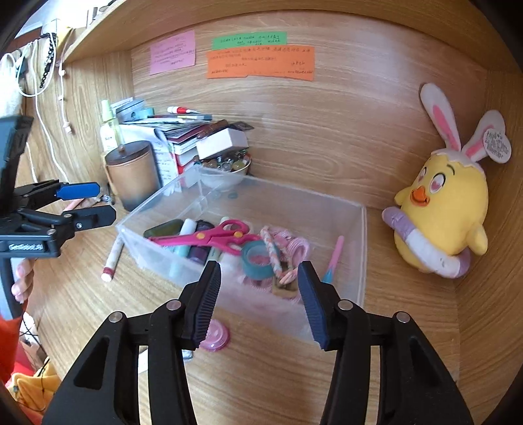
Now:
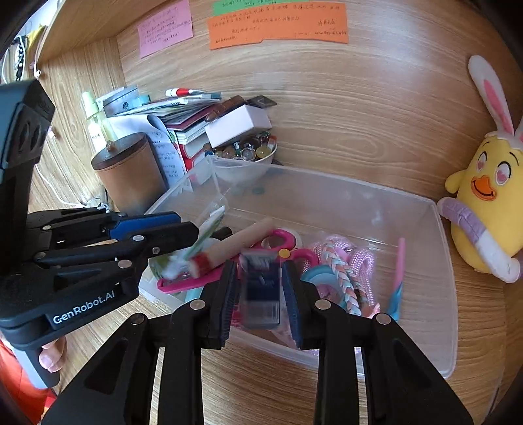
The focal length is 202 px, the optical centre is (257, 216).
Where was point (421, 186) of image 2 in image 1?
[372, 199]
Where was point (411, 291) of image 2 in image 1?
[343, 278]
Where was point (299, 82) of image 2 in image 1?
[272, 112]
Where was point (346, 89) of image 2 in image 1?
[309, 118]
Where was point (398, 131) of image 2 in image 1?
[352, 153]
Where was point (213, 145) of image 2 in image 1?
[201, 158]
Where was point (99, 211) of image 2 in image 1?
moved
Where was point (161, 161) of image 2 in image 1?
[159, 166]
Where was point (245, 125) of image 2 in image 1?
[227, 144]
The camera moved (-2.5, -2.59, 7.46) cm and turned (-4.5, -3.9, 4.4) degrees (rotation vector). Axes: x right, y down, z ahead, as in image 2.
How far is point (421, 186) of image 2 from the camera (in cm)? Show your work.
Match in image 1: (372, 199)
Lens distortion: too large to triangulate
Depth by eye ~ 24.5 cm
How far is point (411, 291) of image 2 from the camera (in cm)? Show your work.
Match in image 1: (343, 278)
Lens distortion: too large to triangulate
Depth by eye ~ 15.5 cm
